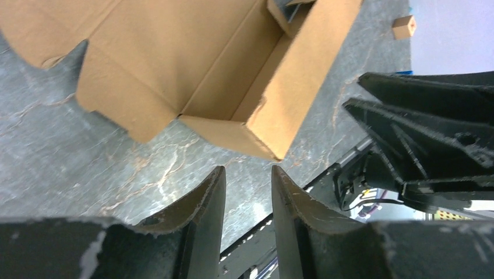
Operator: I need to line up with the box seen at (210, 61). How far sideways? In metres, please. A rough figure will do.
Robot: Probably 0.04 metres left.
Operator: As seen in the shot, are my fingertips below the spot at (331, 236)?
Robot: No.
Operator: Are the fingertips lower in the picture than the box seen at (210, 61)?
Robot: Yes.
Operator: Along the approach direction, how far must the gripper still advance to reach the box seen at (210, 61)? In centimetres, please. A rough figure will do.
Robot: Approximately 14 centimetres.
